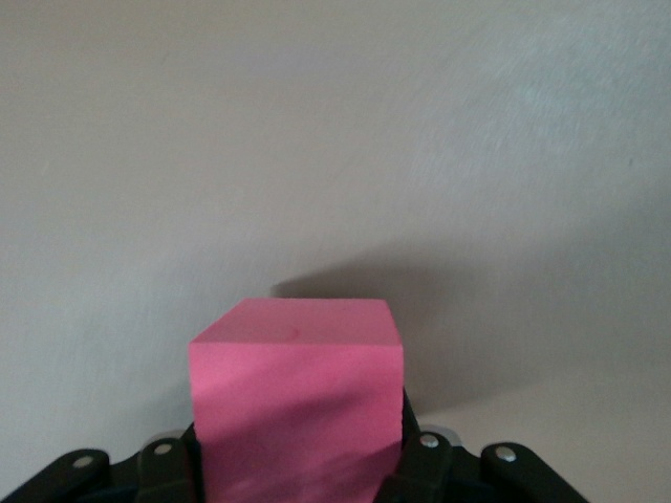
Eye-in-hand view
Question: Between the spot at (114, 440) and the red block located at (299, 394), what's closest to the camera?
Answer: The red block located at (299, 394), it seems.

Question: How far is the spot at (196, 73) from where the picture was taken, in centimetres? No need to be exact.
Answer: Somewhere near 18 cm.

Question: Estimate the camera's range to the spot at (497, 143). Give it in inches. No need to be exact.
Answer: I'd say 6 in.

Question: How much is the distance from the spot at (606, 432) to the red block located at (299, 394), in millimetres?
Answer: Best guess: 142 mm.

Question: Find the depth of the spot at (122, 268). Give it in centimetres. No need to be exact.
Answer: Estimated at 19 cm.

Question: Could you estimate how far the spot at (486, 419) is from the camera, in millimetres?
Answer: I'd say 177 mm.

